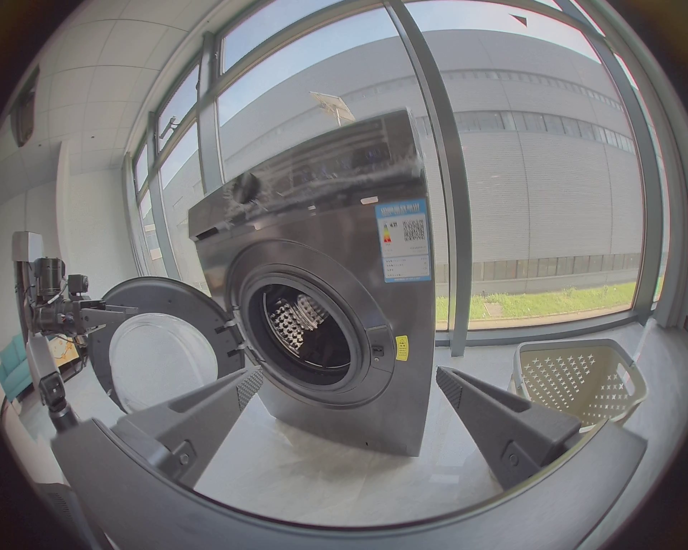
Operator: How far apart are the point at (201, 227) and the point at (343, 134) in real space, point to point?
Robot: 393 millimetres or so.
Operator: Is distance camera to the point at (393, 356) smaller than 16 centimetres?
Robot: No
